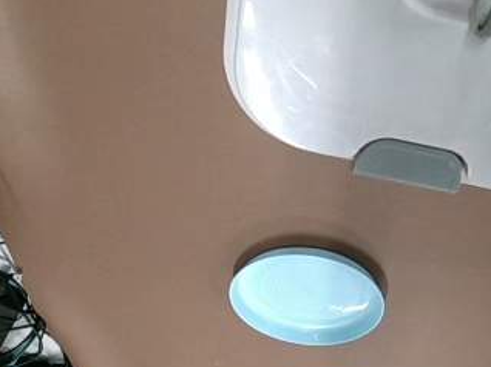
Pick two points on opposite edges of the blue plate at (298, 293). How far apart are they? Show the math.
True size ≈ 18.2 cm
Edges: (230, 296), (382, 296)
Size in the image = 382 − 230 = 152 px
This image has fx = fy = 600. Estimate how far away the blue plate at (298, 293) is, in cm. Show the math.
Depth = focal length × true size ÷ size in the image = 600 × 18.2 ÷ 152 = 71.8 cm
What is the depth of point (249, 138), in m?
0.555
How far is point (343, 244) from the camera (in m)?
0.650
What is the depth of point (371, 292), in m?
0.687
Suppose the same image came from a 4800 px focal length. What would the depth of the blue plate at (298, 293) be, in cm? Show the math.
Depth = focal length × true size ÷ size in the image = 4800 × 18.2 ÷ 152 = 574.7 cm
